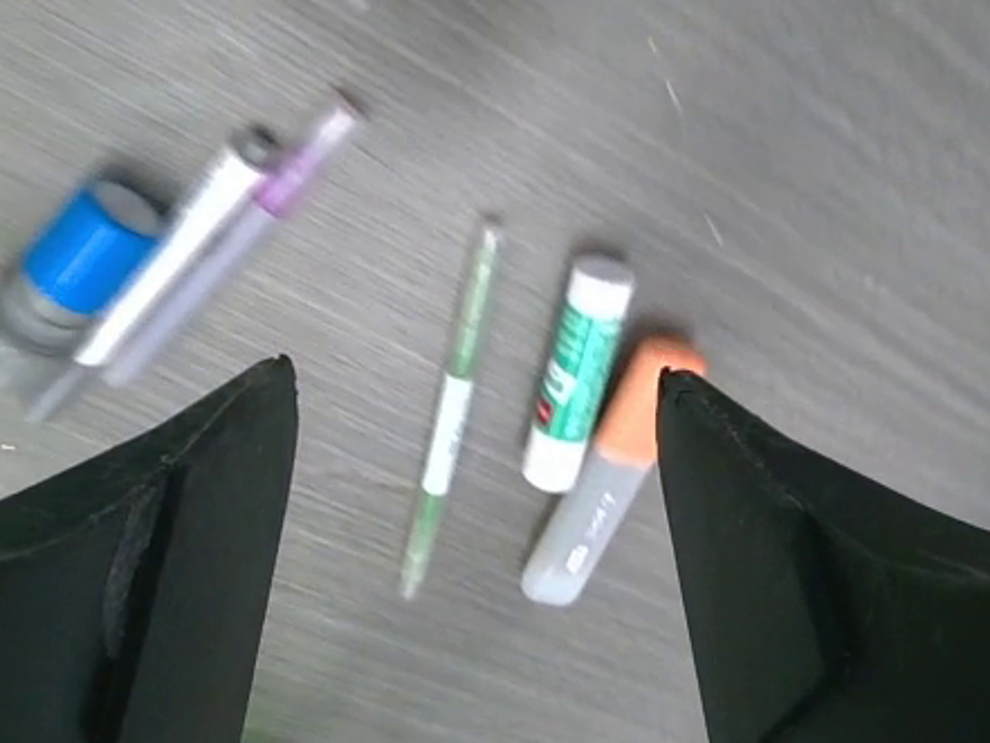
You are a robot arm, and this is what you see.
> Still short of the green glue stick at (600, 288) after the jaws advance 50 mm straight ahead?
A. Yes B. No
A. Yes
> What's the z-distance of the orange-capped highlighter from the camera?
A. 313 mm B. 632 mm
A. 313 mm
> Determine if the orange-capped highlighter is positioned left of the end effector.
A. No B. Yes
A. No
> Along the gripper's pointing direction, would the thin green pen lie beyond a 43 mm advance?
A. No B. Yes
B. Yes
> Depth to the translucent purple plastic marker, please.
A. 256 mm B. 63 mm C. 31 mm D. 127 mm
A. 256 mm
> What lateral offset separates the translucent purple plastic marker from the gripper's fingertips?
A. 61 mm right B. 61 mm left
B. 61 mm left
